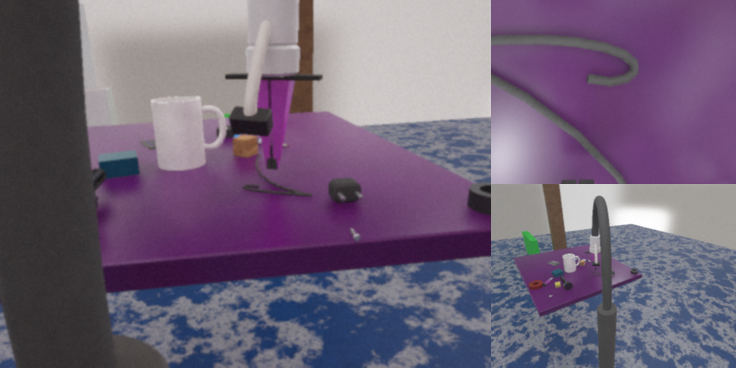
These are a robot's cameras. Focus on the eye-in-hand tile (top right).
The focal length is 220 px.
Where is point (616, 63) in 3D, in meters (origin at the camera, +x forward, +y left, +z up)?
(0.085, -0.001, 0.011)

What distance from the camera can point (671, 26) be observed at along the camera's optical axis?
8.2 cm

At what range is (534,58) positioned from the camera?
7.7 centimetres

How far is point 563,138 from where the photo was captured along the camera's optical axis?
9.5 centimetres

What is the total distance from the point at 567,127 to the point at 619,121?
0.075 feet

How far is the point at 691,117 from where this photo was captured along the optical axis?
0.104 meters

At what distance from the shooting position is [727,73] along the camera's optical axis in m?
0.097

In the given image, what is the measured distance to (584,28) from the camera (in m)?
0.077

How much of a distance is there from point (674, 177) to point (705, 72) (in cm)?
6.4

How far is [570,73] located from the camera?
8.3cm

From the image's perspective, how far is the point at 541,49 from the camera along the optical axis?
77mm

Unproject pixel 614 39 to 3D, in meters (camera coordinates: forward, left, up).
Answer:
(0.081, 0.000, 0.019)

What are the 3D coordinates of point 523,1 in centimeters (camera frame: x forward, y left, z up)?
(6.8, 3.0, 3.2)

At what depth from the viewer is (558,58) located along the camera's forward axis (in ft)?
0.261
